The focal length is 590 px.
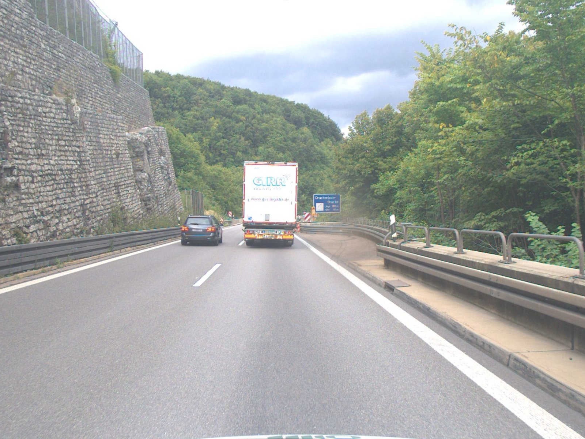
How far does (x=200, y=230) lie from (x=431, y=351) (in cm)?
2202

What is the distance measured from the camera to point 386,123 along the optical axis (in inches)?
2264

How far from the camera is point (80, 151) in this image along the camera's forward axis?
22.9 meters

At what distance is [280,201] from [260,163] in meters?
1.90

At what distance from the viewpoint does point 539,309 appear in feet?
22.5

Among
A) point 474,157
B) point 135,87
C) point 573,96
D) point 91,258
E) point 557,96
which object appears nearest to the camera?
point 573,96

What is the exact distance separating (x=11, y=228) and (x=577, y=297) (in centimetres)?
1393

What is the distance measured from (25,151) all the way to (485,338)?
48.3 ft

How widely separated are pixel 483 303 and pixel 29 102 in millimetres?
15429

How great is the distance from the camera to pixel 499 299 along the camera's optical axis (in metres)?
8.32

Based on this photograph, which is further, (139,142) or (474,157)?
(139,142)

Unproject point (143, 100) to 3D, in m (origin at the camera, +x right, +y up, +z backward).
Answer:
(-12.10, 9.20, -47.69)

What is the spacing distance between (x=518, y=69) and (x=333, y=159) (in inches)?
1600

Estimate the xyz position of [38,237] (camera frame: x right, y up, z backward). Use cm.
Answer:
(-735, -51, -1699)

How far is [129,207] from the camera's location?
3068 centimetres

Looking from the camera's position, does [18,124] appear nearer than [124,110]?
Yes

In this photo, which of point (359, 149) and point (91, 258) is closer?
point (91, 258)

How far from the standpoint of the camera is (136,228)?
2883cm

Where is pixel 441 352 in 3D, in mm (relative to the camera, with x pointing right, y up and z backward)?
(1713, -1450, -6824)

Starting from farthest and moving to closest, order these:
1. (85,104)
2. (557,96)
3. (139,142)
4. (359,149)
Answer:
(359,149), (139,142), (85,104), (557,96)

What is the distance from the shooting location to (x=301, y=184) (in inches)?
1061

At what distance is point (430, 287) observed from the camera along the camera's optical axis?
447 inches

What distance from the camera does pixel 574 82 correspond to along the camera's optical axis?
56.0ft
